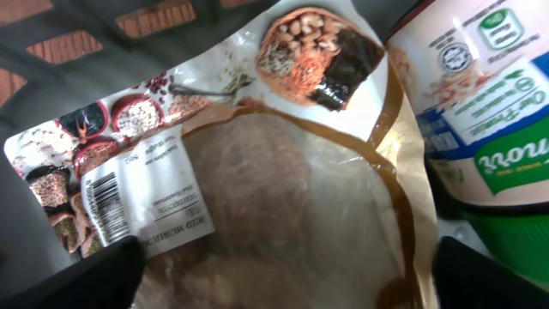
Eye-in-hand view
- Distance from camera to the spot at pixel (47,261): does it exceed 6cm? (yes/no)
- Yes
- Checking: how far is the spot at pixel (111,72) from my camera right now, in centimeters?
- 11.6cm
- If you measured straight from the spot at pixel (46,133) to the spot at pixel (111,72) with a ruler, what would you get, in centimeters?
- 3.7cm
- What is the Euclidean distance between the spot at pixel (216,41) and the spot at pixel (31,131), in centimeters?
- 8.4cm
